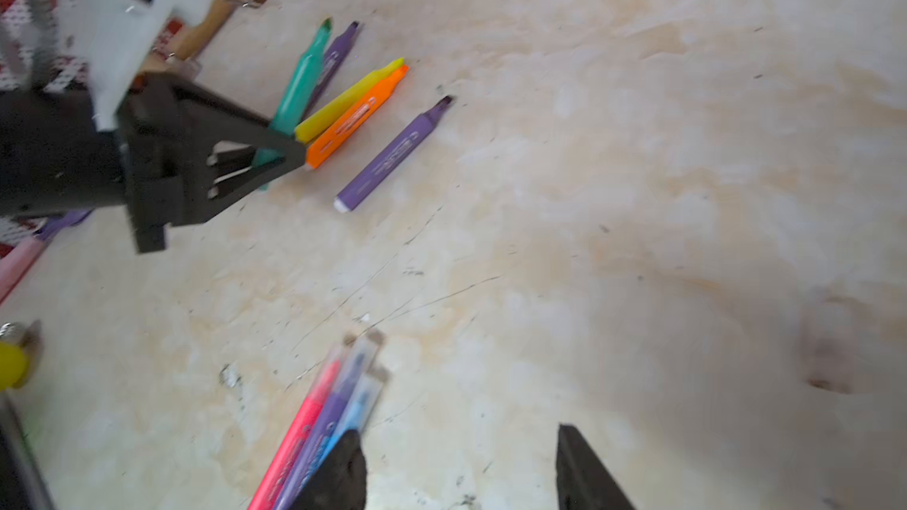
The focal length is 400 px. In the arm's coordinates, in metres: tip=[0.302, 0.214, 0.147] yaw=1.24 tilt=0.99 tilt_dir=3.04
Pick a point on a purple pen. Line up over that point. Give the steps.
Purple pen: at (418, 128)
Where the gripper would land: (549, 458)
Offset right in the image ≈ -0.079 m
Offset up in the image ≈ 0.218 m
Image right, in the arm's axes = (cos(yaw), sin(yaw)) = (cos(1.24), sin(1.24)) = (0.325, 0.946)
Image up, in the arm's axes = (-sin(yaw), cos(yaw)) = (-0.946, 0.325)
Move = offset right × image right + offset up × image up = -0.079 × (0.325, 0.946) + 0.218 × (-0.946, 0.325) = (-0.232, -0.004) m
Goal = tip + move = (0.302, 0.214) + (-0.232, -0.004) = (0.070, 0.210) m
Length of the move = √((-0.232)² + (-0.004)²) = 0.232 m
Lined up already (within 0.02 m)? 0.232 ≥ 0.02, so no
